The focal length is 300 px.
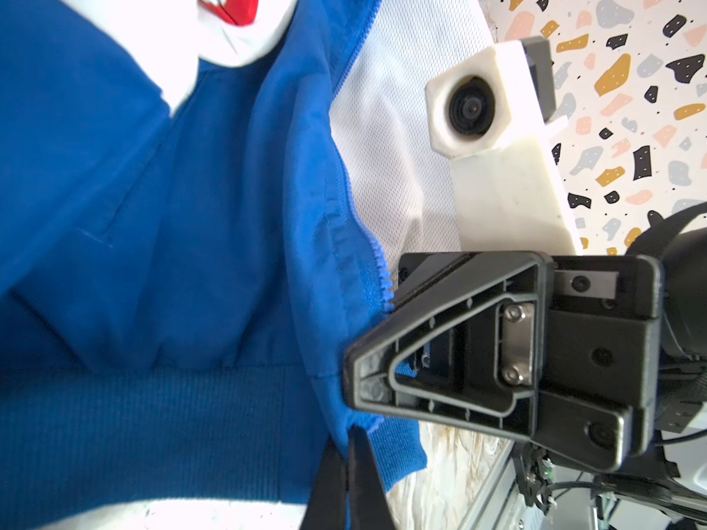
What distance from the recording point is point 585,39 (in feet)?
1.958

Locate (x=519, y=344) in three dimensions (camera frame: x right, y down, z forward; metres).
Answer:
(0.060, 0.027, 0.108)

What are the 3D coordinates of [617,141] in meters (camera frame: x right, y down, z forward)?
(0.496, -0.216, 0.586)

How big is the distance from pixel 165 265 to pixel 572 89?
784 millimetres

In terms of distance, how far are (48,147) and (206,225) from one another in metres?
0.055

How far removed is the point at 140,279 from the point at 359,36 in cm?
17.4

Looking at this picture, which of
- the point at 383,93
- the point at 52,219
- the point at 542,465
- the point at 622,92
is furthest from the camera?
the point at 622,92

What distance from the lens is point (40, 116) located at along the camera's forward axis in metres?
0.061

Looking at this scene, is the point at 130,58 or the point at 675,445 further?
the point at 675,445

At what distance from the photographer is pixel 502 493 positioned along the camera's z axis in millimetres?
320

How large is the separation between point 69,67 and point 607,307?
0.168 meters

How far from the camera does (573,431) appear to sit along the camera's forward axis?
0.333 ft

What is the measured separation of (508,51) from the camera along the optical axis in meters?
0.109

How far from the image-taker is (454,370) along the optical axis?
11.9 centimetres

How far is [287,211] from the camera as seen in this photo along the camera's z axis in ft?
0.325

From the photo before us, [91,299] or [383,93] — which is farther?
[383,93]

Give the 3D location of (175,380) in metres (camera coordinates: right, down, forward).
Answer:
(-0.064, 0.039, 0.102)

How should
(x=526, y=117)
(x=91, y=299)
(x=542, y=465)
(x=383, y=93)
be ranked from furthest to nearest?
(x=542, y=465) → (x=383, y=93) → (x=526, y=117) → (x=91, y=299)

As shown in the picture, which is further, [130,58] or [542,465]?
[542,465]

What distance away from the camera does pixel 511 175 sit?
0.126 m

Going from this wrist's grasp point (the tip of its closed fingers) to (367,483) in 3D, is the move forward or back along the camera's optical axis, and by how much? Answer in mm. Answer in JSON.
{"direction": "back", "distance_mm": 24}

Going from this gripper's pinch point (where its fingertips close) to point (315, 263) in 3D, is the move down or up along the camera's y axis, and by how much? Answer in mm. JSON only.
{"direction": "up", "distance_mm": 55}

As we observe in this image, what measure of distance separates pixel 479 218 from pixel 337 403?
0.105 metres

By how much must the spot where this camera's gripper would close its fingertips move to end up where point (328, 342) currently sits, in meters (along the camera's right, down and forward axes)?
(-0.004, -0.034, -0.005)

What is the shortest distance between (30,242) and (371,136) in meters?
0.206

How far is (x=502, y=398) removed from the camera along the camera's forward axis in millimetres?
106

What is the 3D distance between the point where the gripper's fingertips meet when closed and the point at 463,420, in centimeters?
4.1
